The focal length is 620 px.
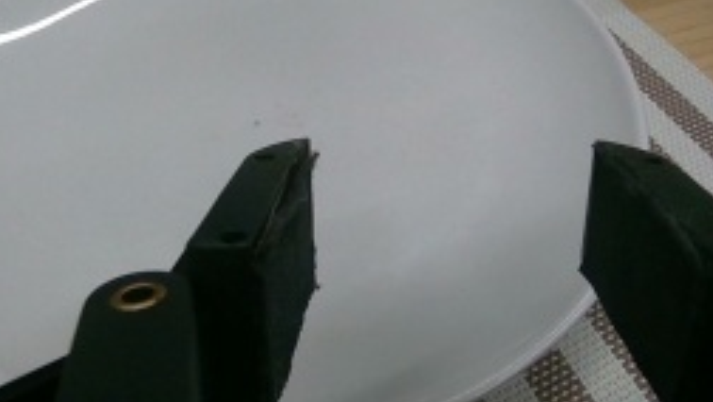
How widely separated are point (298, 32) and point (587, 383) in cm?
13.8

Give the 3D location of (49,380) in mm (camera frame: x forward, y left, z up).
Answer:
(67, 32, -18)

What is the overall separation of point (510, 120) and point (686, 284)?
0.118m

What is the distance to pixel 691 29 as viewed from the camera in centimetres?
21.6

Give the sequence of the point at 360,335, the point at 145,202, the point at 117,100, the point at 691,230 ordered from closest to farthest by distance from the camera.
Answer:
1. the point at 691,230
2. the point at 360,335
3. the point at 145,202
4. the point at 117,100

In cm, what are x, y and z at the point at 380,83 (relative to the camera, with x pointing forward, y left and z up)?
(19.2, -0.8, 3.7)

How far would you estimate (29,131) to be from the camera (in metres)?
0.176

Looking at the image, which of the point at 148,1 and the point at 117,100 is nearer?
the point at 117,100

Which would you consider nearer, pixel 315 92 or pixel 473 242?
pixel 473 242

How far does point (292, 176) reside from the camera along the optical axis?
0.090 metres

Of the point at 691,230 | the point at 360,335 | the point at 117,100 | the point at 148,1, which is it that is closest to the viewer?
the point at 691,230

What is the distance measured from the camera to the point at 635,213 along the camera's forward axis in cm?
8.2

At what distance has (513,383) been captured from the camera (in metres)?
0.143

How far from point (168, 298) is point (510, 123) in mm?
135

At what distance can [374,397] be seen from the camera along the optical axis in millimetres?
126

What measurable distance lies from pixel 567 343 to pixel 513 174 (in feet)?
0.158

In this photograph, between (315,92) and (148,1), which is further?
(148,1)

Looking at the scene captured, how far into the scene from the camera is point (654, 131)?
0.613 ft

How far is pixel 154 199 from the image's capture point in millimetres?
167

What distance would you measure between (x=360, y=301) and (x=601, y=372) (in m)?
0.059

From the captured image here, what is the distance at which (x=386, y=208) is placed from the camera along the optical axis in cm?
16.6

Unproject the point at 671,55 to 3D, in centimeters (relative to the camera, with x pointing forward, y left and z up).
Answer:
(20.7, -11.2, 5.1)

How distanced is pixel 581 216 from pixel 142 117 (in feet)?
0.416
